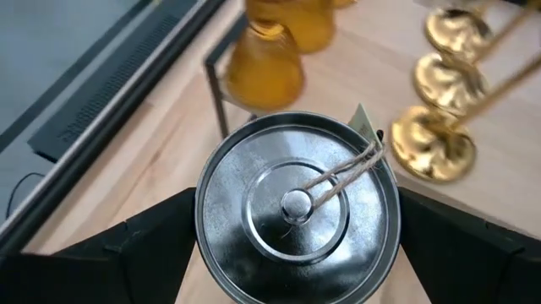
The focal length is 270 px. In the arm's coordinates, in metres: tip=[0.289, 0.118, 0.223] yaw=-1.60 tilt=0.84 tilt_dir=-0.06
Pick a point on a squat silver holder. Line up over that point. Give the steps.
Squat silver holder: at (296, 207)
Spot straight below the gripper: (298, 202)
Error right in the image ≈ -0.002 m
Error up in the image ≈ -0.006 m
Image right, in the arm's axes = (cos(yaw), sin(yaw)) = (cos(-1.60), sin(-1.60)) = (-0.029, -1.000)
Image up, in the arm's axes = (-sin(yaw), cos(yaw)) = (1.000, -0.029)
Move = error right × image right + error up × image up = -0.002 × (-0.029, -1.000) + (-0.006) × (1.000, -0.029) = (-0.006, 0.002) m
New position = tip + move = (0.289, 0.118) + (-0.006, 0.002) = (0.283, 0.120) m
Distance to move = √((-0.006)² + 0.002²) = 0.006 m
Lined up before the move (within 0.02 m)? 0.006 < 0.02, so yes
